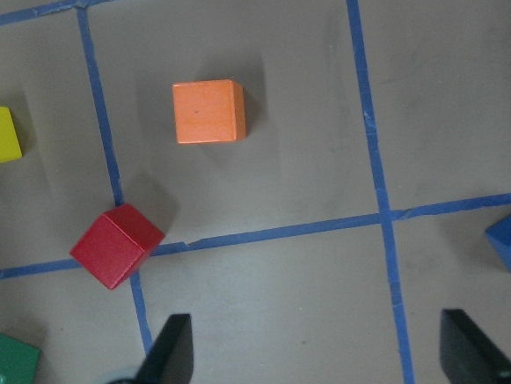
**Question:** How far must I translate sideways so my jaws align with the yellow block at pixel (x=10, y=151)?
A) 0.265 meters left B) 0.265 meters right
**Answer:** A

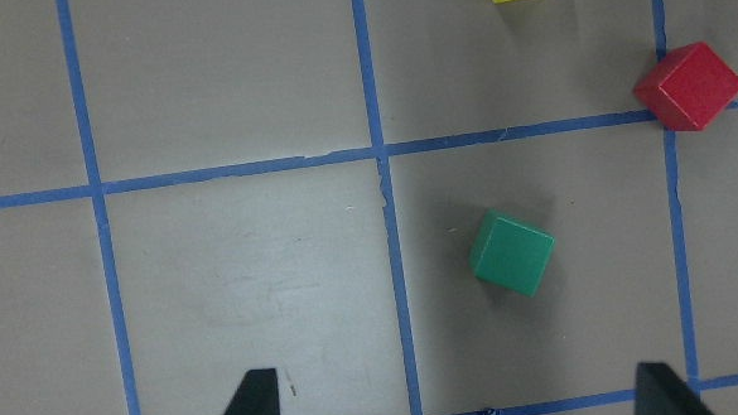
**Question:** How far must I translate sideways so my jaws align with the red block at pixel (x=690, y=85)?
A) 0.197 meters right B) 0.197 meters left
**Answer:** A

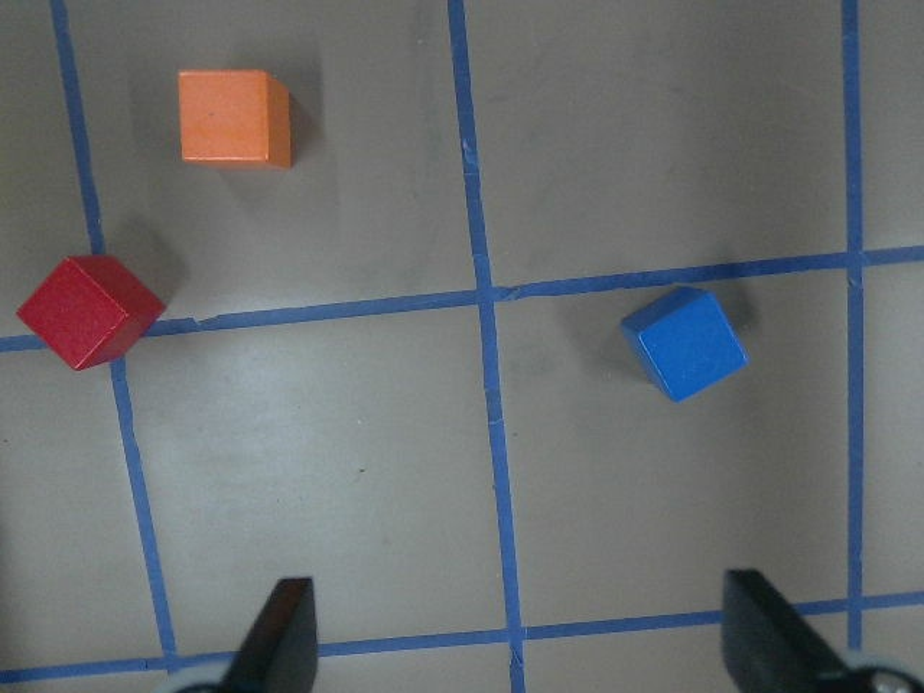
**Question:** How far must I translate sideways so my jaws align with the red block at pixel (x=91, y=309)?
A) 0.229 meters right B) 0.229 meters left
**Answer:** B

